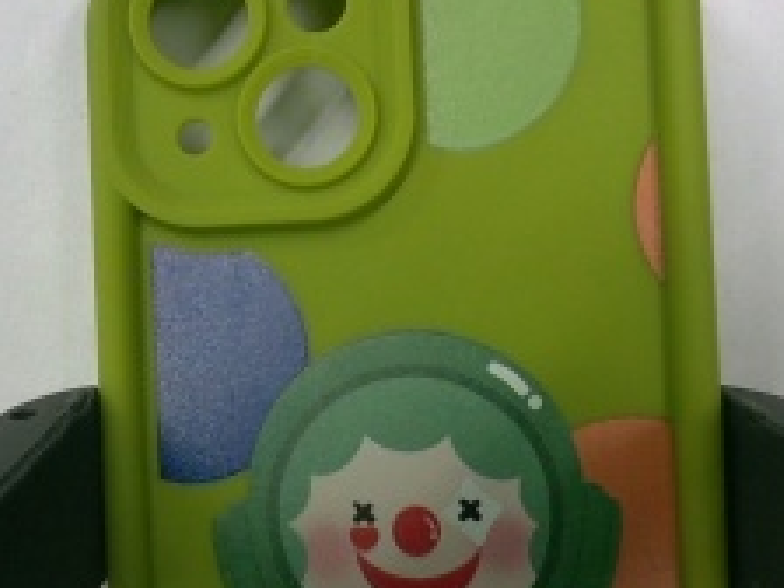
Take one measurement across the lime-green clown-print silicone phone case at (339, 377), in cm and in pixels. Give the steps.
True size ≈ 6.9 cm
Endpoints: (104, 387), (716, 362)
Size in the image = √((716 - 104)² + (387 - 362)²) = 613 px
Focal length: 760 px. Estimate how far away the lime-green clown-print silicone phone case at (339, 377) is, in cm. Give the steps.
Depth = focal length · true size / size in the image = 760 · 6.9 / 613 = 8.6 cm
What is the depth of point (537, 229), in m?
0.086
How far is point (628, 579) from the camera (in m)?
0.084
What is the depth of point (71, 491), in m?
0.082
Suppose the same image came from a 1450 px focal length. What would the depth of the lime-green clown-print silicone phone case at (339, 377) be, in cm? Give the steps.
Depth = focal length · true size / size in the image = 1450 · 6.9 / 613 = 16.3 cm
